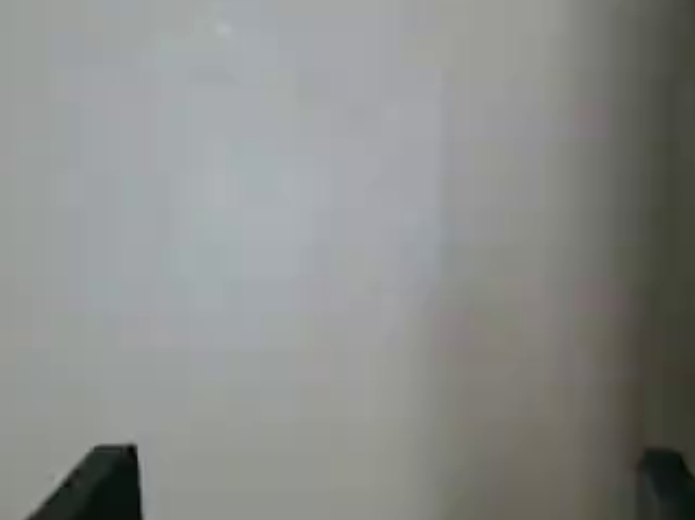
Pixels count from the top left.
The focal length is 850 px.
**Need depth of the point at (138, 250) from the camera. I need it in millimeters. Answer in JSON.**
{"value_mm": 611}

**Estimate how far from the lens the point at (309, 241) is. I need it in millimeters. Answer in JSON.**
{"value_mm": 591}

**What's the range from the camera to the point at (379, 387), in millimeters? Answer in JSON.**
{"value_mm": 627}

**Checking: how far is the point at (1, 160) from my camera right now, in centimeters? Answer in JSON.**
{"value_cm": 60.0}

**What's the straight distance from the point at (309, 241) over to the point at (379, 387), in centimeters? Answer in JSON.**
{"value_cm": 12.2}

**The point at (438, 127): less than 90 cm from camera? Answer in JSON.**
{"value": true}

